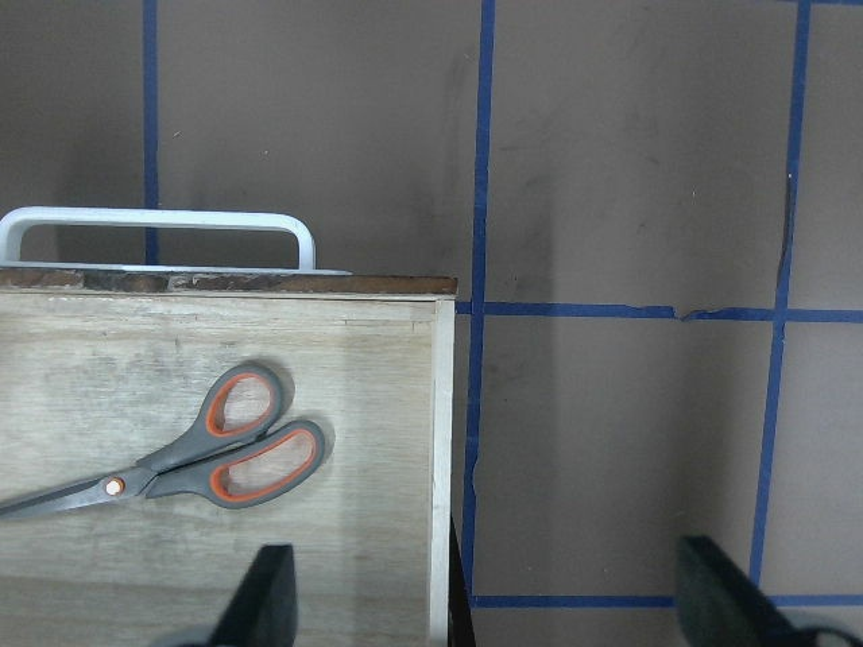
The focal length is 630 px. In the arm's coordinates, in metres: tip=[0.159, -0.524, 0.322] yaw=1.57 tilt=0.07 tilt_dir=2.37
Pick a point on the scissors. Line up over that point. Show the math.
Scissors: at (198, 464)
Spot straight below the gripper: (445, 418)
Gap right in the picture ~ -0.139 m
Gap up in the picture ~ -0.028 m
Picture right, in the arm's axes = (cos(yaw), sin(yaw)) = (cos(1.57), sin(1.57)) = (0.001, 1.000)
Picture up, in the arm's axes = (-sin(yaw), cos(yaw)) = (-1.000, 0.001)
Move = gap right * picture right + gap up * picture up = -0.139 * (0.001, 1.000) + (-0.028) * (-1.000, 0.001) = (0.028, -0.139) m
Target = tip + move = (0.159, -0.524) + (0.028, -0.139) = (0.187, -0.663) m
Distance to move = sqrt(0.028**2 + (-0.139)**2) = 0.142 m
Lined up to begin with (within 0.02 m)? 0.142 >= 0.02, so no
